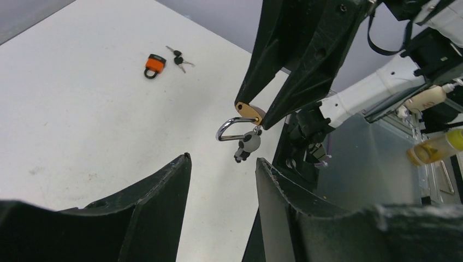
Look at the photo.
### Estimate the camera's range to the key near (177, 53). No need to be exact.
69 cm.

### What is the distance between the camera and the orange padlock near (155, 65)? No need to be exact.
63 cm.

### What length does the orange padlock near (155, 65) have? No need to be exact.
7 cm.

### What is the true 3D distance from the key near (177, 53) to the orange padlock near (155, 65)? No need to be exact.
10 cm.

